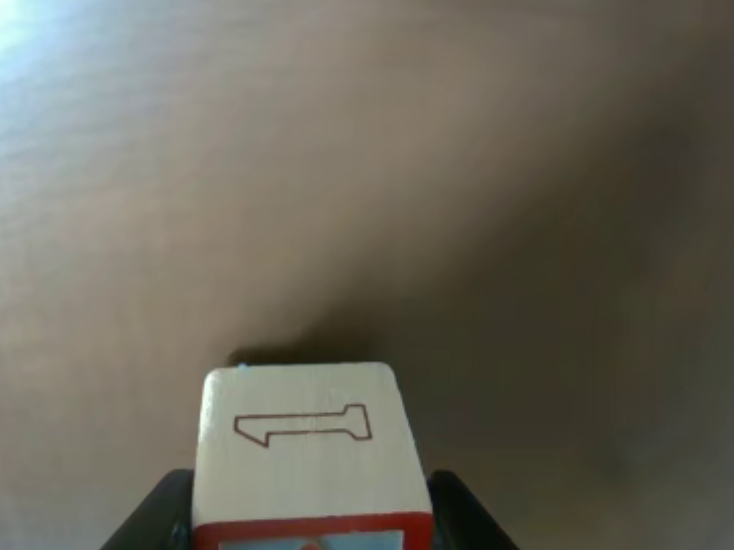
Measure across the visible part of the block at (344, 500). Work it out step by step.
True span ≈ 2.9 cm
Edges: (193, 500), (429, 500)
Apparent span = 429 - 193 = 236 px
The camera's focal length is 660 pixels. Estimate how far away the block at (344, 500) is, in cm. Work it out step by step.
Distance = focal length · true span / apparent span = 660 · 2.9 / 236 = 8.1 cm
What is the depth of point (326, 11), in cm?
8.6
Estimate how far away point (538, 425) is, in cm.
12.4
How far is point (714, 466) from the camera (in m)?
0.135
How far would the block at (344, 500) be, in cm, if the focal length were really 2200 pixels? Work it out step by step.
Distance = focal length · true span / apparent span = 2200 · 2.9 / 236 = 27.0 cm
